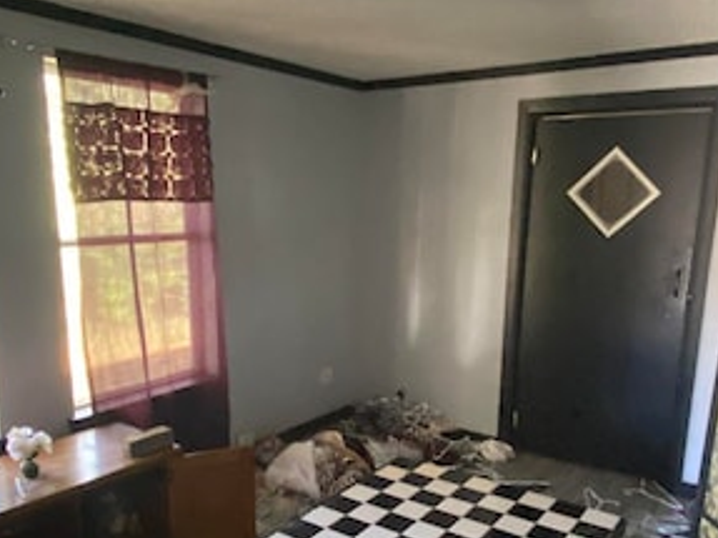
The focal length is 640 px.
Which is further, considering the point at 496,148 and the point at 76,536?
the point at 496,148

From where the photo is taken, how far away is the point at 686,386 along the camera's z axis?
3.09 m

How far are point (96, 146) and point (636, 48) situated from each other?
2462 mm

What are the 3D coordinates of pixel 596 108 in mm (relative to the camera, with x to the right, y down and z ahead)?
(1219, -792, 3322)

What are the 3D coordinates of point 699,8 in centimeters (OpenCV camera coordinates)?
(126, -94, 243)

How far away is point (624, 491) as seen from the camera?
10.3 feet

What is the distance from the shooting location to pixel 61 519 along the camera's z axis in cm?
218

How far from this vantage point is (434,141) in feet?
12.8

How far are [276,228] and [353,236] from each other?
0.70 m

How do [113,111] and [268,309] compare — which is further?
[268,309]

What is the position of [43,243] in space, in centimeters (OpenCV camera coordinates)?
(-122, -8, 252)

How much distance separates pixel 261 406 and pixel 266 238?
3.09 ft

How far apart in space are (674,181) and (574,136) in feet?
1.83

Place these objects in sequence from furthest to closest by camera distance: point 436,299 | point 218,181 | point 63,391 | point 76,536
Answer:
point 436,299, point 218,181, point 63,391, point 76,536

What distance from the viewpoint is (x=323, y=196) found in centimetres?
389

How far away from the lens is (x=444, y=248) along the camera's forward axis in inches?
154

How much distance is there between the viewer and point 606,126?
10.9 ft

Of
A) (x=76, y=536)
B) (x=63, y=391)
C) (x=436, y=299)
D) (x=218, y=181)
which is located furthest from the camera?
(x=436, y=299)

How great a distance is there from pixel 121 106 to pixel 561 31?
73.7 inches

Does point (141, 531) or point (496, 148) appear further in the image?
point (496, 148)

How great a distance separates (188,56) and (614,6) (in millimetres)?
1844

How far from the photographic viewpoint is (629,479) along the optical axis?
328 centimetres

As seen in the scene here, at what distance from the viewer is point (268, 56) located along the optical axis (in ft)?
11.3
